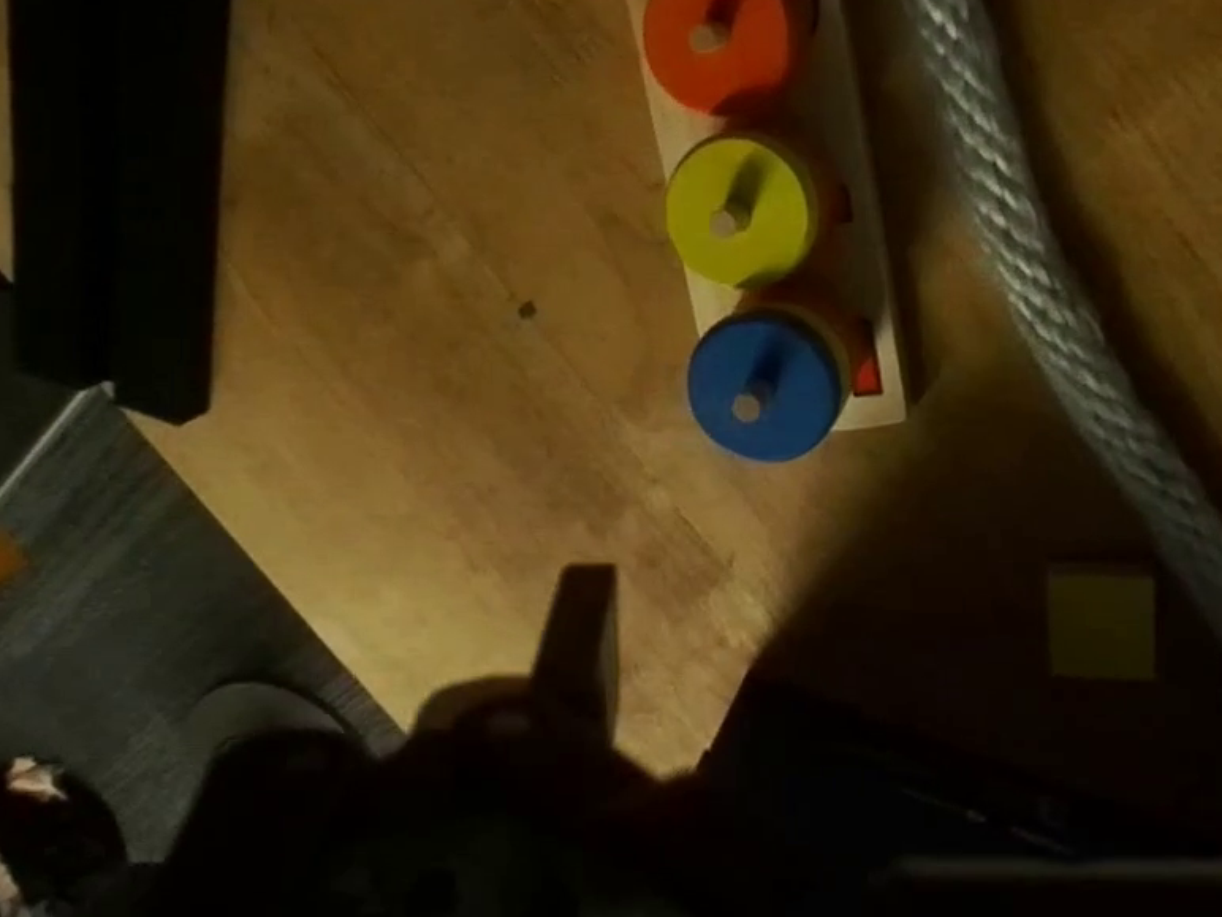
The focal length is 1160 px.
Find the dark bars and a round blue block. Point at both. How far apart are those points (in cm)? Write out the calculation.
Dark bars: at (166, 148), depth ≈ 34.3 cm
Round blue block: at (777, 379), depth ≈ 27.3 cm
Gap in the image plane ≈ 19.1 cm
Depth gap = 34.3 − 27.3 = 7.0 cm
Straight-line distance = √(gap in the image plane² + depth gap²) = √(19.1² + 7.0²) = 20.3 cm
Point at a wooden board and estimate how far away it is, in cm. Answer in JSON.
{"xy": [876, 412], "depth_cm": 31.2}
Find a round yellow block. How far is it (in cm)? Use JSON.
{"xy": [751, 208], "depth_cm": 27.0}
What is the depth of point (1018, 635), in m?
0.338
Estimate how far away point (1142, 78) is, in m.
0.277
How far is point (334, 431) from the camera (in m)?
0.378
